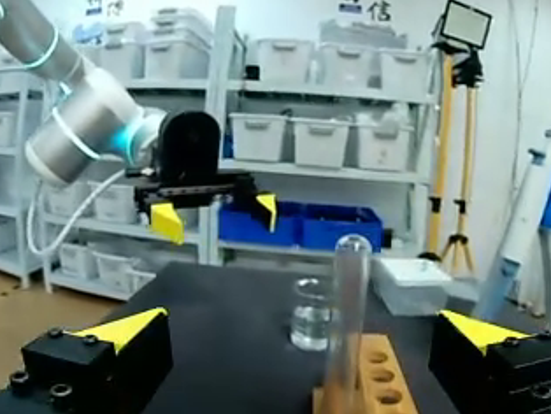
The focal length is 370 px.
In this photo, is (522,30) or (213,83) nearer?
(213,83)

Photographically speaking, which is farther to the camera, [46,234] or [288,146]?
[46,234]

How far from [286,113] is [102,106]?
1.592 meters

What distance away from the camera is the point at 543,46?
2.118 metres

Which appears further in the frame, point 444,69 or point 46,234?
point 46,234

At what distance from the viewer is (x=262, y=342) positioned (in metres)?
0.485

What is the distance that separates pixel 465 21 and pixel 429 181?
85.0 cm

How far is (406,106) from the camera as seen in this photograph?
5.369 ft

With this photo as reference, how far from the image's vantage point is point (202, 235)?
198.2 cm

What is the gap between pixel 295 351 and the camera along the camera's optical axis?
462 mm

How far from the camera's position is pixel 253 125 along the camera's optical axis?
1818 millimetres

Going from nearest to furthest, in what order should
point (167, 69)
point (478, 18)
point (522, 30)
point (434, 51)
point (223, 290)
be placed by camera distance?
1. point (223, 290)
2. point (478, 18)
3. point (434, 51)
4. point (167, 69)
5. point (522, 30)

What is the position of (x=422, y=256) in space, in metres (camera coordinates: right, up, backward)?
(0.738, -0.261, -1.766)

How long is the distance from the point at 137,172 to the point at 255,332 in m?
0.275

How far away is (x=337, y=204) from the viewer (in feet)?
7.984

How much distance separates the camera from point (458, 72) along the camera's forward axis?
186.9cm

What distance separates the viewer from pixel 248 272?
780 millimetres

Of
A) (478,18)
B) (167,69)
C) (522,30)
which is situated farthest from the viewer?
(522,30)

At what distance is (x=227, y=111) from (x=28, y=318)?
5.545ft

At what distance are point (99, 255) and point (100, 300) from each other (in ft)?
1.118

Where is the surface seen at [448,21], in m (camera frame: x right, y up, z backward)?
(0.809, 0.873, -1.456)

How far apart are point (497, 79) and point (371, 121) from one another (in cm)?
127.6

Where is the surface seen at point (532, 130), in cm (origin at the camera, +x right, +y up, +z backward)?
(188.3, 54.1, -220.7)
